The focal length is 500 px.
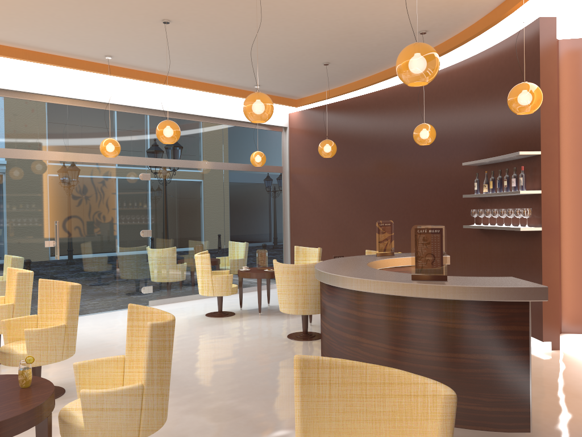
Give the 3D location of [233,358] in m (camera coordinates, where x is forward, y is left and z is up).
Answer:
(5.67, 0.65, -1.57)

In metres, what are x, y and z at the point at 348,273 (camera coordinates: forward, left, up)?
(4.24, -0.49, -0.47)

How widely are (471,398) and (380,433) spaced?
1.78m

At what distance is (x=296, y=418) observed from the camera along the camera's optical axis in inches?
82.9

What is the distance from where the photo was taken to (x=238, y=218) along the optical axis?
10.3 metres

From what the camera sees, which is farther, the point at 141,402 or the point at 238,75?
the point at 238,75

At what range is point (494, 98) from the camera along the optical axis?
22.0 ft

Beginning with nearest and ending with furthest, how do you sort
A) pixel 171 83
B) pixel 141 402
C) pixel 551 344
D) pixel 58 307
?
pixel 141 402
pixel 58 307
pixel 551 344
pixel 171 83

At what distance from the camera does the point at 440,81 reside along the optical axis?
7.80 meters

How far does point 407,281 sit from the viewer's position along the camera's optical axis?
3733 mm

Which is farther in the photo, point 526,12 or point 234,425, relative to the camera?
point 526,12

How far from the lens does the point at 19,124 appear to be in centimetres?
757

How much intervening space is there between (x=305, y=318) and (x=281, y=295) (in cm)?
47

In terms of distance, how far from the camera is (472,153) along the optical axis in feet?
23.6

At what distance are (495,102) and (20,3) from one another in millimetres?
5894

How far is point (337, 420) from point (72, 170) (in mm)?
7225

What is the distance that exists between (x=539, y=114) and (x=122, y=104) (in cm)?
639

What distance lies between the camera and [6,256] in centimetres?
746

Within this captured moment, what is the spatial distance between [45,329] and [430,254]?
3258mm

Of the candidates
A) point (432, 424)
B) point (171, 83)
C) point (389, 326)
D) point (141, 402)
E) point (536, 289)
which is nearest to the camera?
point (432, 424)

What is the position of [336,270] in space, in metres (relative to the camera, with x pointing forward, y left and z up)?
(4.50, -0.40, -0.46)

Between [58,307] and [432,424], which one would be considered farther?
[58,307]

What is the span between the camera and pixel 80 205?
8.17 meters
